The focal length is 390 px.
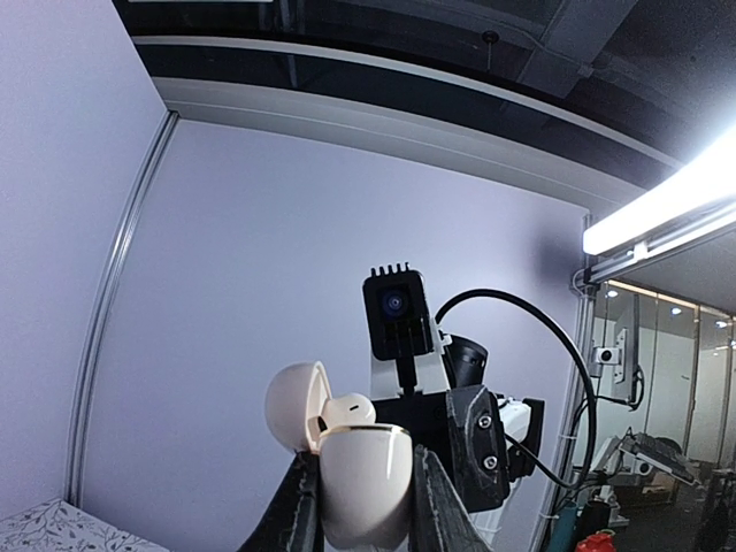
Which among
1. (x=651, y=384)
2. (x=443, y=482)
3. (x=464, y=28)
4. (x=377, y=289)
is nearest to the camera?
(x=443, y=482)

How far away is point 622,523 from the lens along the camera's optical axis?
91.3cm

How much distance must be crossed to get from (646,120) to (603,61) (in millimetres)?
612

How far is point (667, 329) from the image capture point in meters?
3.401

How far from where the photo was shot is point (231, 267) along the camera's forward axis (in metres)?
0.759

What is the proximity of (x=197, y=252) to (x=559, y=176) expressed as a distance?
244.8 cm

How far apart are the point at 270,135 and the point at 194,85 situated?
197.8cm

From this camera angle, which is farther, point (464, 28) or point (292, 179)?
point (464, 28)

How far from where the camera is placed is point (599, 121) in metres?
1.887

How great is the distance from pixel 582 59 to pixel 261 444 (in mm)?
2403

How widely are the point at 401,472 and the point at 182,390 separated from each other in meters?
0.745

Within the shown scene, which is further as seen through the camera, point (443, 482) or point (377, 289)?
point (377, 289)

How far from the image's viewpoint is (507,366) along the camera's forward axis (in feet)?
2.462

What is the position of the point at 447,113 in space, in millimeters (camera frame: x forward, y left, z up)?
(2439, -555, 1054)

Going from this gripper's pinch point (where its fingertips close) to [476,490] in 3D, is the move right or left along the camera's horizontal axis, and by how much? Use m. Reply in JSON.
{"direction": "right", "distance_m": 0.050}

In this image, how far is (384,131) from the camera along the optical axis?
2413mm

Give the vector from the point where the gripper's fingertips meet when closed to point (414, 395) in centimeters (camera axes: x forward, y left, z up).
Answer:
(12.8, -2.9, -2.1)

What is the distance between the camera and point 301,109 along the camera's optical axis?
2.365 m

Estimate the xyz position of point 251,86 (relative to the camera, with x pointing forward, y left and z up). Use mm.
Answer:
(2310, 746, 1209)

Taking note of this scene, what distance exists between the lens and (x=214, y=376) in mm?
707

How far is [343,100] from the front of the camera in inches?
92.55

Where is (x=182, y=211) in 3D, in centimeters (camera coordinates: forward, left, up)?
(78.0, 39.5, 13.0)

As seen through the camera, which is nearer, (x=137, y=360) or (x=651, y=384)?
(x=137, y=360)

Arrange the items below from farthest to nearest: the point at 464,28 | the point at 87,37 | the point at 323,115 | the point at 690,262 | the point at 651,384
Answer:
the point at 651,384 → the point at 690,262 → the point at 323,115 → the point at 464,28 → the point at 87,37

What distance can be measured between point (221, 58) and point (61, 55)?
7.826 ft

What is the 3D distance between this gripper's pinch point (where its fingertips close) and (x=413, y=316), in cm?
12.9

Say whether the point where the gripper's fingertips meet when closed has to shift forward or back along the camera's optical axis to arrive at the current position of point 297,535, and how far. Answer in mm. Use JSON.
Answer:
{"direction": "back", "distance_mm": 33}
